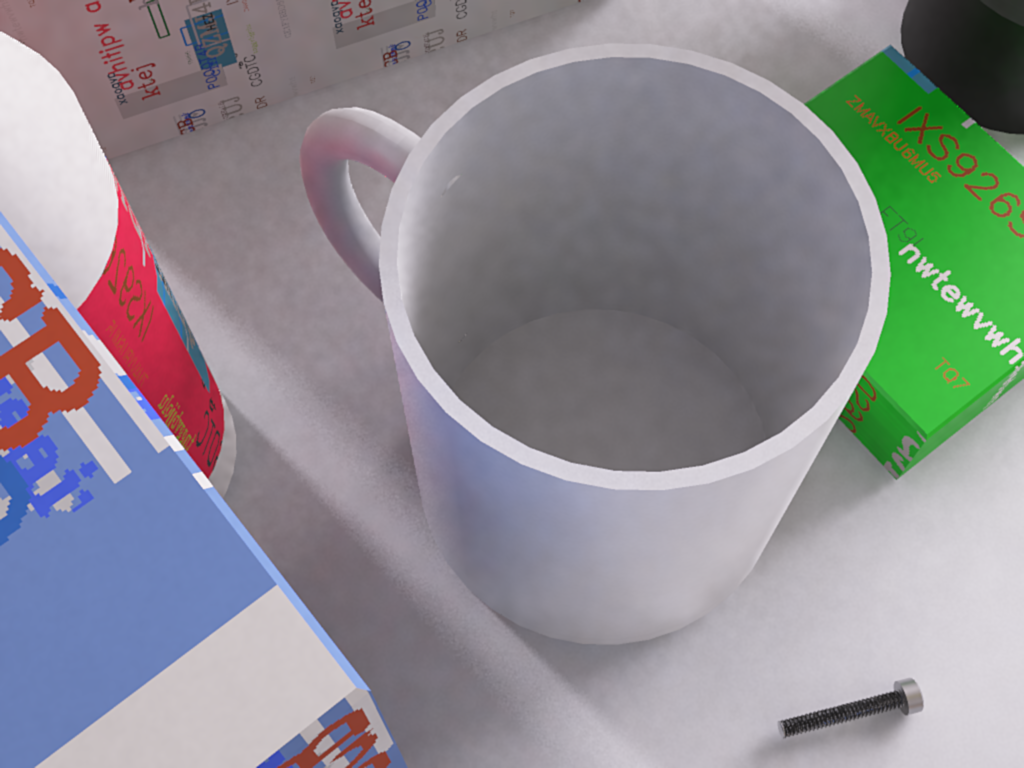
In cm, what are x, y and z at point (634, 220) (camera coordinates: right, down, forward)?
(2.7, -3.5, 29.4)

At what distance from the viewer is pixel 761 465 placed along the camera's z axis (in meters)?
0.212

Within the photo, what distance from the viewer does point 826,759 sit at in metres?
0.294

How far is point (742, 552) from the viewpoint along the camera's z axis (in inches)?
10.52

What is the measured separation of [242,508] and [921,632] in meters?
0.158

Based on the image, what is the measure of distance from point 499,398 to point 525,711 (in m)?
0.073

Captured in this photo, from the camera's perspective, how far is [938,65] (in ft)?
1.162

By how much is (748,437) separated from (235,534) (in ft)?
0.712

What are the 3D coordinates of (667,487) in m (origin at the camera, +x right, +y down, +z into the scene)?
(0.024, 0.016, 0.210)

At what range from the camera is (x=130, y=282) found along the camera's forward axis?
23.5cm

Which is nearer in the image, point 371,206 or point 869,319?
point 869,319

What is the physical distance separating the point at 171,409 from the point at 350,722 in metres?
0.164

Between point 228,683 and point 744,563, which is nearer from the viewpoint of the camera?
point 228,683

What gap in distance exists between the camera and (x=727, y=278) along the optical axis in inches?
11.71

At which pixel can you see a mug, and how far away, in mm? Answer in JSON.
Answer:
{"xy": [611, 322], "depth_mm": 332}

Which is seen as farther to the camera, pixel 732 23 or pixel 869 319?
pixel 732 23

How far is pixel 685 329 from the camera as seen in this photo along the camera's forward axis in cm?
33.0

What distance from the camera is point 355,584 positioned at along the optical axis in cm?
31.0
